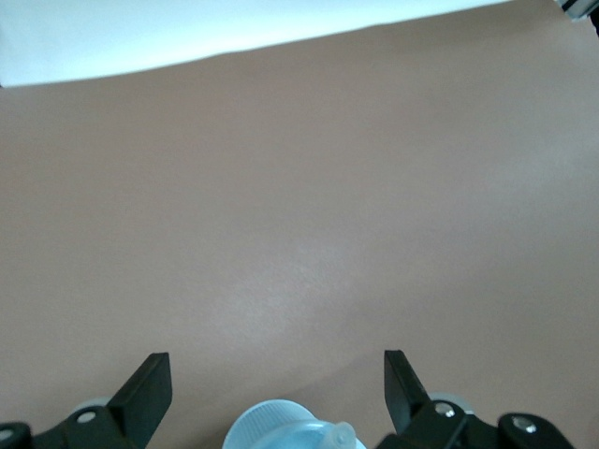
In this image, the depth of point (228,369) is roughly 11 inches.
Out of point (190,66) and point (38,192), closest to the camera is point (38,192).
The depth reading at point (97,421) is 4 inches.
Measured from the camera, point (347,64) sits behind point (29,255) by 5 inches.
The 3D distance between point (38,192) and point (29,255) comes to 2 inches.
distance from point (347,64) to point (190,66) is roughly 7 inches
